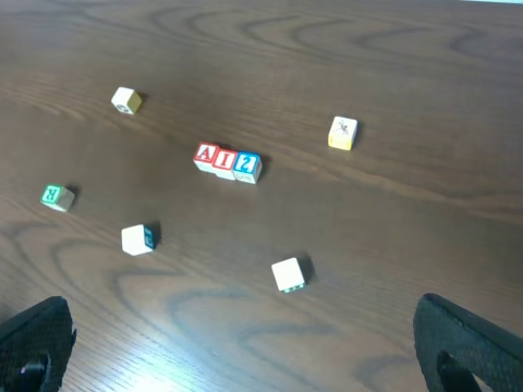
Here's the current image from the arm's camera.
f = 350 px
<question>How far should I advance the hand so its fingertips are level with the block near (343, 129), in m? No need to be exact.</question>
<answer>About 0.38m.</answer>
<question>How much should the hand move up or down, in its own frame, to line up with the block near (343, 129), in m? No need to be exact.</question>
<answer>Shift 0.04m down.</answer>
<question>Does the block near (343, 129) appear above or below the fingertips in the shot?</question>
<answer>In the shot, the block near (343, 129) is above the fingertips.</answer>
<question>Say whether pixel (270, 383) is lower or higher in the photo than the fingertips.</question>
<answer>Pixel (270, 383) is lower in the photo.</answer>
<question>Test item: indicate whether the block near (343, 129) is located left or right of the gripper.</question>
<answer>Confirmed: right.</answer>
